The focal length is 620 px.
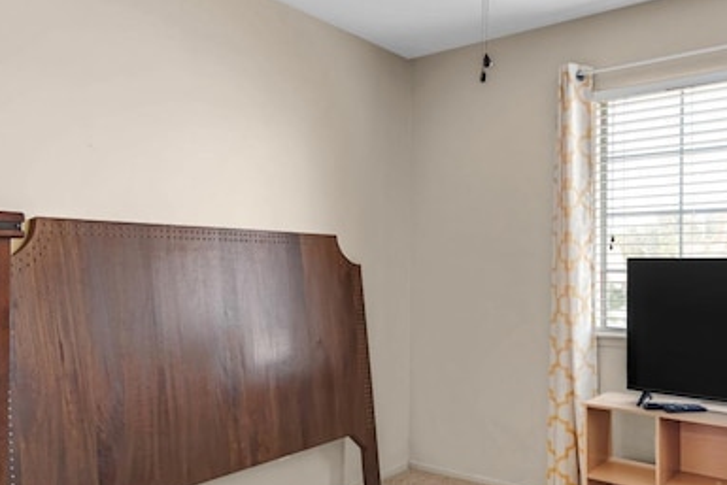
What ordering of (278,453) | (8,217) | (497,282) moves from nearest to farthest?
(8,217) < (278,453) < (497,282)

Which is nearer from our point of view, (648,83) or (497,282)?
(648,83)

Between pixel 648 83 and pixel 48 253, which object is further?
pixel 648 83

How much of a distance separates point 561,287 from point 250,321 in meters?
1.54

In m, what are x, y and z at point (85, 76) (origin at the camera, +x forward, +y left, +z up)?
(2.53, 1.03, 0.62)

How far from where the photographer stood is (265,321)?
296 cm

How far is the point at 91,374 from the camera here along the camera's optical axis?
2.38m

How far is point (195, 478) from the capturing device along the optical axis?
261 cm

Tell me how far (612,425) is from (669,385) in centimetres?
45

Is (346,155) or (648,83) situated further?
(346,155)

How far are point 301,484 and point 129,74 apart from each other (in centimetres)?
209

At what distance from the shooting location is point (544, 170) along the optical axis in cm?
334

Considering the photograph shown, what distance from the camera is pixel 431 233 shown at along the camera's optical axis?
383cm

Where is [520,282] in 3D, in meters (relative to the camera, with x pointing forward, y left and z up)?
(3.41, -0.89, -0.23)

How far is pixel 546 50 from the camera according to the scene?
3.37 m

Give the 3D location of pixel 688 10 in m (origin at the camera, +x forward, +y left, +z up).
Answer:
(2.88, -1.57, 1.12)

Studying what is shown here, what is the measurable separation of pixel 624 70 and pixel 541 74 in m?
0.47

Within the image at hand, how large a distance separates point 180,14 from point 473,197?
178 cm

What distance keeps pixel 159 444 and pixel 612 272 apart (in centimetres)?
229

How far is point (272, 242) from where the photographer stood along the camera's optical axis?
3057mm

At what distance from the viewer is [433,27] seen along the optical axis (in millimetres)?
3443

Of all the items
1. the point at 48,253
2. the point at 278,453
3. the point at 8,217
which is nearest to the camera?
the point at 8,217

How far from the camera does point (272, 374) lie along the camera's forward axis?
2.95 m
